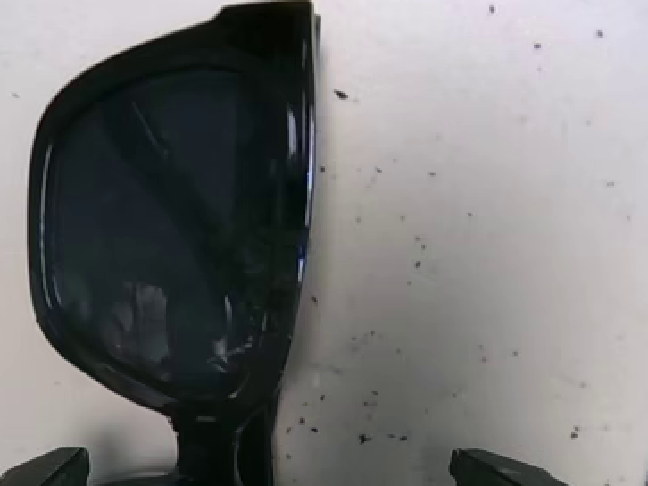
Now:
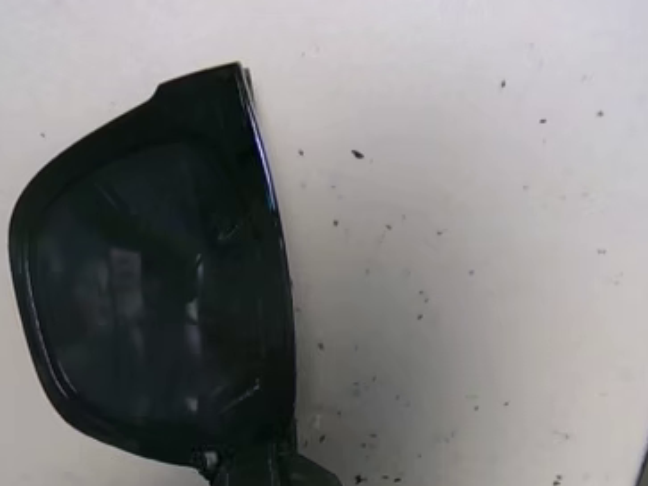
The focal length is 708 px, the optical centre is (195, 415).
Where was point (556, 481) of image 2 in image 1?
[573, 433]
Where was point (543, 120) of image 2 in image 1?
[537, 45]
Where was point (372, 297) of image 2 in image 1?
[365, 246]
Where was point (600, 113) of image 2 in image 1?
[599, 33]
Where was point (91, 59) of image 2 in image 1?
[60, 15]
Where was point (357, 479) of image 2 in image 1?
[362, 439]
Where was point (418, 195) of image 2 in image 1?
[408, 135]
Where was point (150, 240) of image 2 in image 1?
moved
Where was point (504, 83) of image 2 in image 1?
[493, 8]
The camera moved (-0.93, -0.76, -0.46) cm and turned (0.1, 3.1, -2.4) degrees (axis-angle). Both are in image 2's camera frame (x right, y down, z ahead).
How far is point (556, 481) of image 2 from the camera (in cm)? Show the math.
Match in image 1: (573, 433)
Lens distortion: small
Corrected for the turn = (573, 433) rotated by (-0.1, -3.1, 2.4) degrees = (524, 448)
Disparity in y = 448 - 481 = -33 px
Pixels from centre = 448 - 415 = 33 px
Depth = (focal length * move down - pixels from centre * move ahead) / disparity = (708 * (-0.76) - 33 * (-0.46)) / (-33) = (-538.08 - (-15.18)) / (-33) = -522.9 / (-33) = 15.8 cm
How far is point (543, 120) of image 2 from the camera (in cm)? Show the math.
Match in image 1: (537, 45)
Lens distortion: small
Corrected for the turn = (537, 45) rotated by (-0.1, -3.1, 2.4) degrees = (505, 69)
Disparity in y = 69 - 120 = -51 px
Pixels from centre = 69 - 415 = -346 px
Depth = (focal length * move down - pixels from centre * move ahead) / disparity = (708 * (-0.76) - (-346) * (-0.46)) / (-51) = (-538.08 - 159.16) / (-51) = -697.24 / (-51) = 13.7 cm
